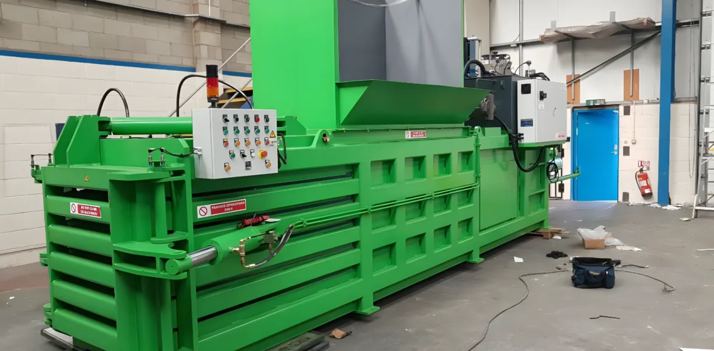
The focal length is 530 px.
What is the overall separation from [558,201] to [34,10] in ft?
27.5

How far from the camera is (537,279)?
14.8 feet

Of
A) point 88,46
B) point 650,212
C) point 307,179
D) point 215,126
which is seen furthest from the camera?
point 650,212

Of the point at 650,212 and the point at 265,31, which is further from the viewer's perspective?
the point at 650,212

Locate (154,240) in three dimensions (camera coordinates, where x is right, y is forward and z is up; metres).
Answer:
(-0.93, 2.43, -0.30)

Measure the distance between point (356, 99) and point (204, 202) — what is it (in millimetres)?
1251

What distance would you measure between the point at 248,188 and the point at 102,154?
893 mm

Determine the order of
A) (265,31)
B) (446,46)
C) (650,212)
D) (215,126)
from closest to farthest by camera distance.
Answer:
(215,126)
(265,31)
(446,46)
(650,212)

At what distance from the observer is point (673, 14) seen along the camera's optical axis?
26.5 feet

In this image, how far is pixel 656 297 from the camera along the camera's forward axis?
3947 mm

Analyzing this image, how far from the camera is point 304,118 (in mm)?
3660

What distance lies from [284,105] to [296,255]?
1194 mm

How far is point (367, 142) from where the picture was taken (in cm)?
369

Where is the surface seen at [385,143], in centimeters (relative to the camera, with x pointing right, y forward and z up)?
(21, 378, 22)

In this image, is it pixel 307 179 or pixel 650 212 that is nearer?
pixel 307 179

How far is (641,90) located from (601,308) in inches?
253

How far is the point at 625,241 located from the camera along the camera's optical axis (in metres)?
5.93

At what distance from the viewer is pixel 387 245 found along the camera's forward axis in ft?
12.9

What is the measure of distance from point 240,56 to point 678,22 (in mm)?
6893

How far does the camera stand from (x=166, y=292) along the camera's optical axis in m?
2.47

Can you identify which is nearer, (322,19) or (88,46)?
(322,19)

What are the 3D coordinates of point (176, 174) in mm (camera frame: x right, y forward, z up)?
(-831, 2455, 3)

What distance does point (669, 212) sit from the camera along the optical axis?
785cm
